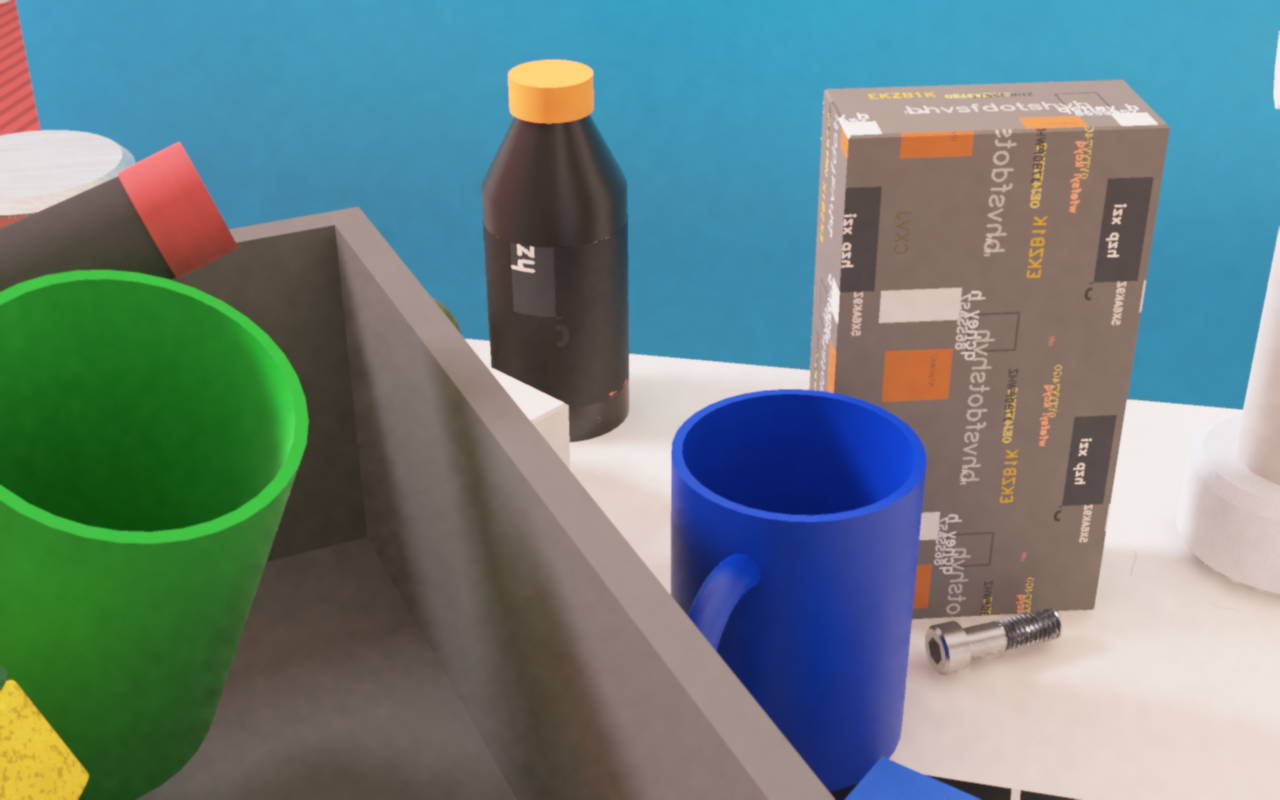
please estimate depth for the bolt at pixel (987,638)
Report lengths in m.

Approx. 0.517m.

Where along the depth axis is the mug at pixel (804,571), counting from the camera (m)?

Approx. 0.435m.

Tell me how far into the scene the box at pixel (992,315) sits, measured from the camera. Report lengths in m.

Approx. 0.490m.

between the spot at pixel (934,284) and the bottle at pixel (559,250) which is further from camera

The bottle at pixel (559,250).

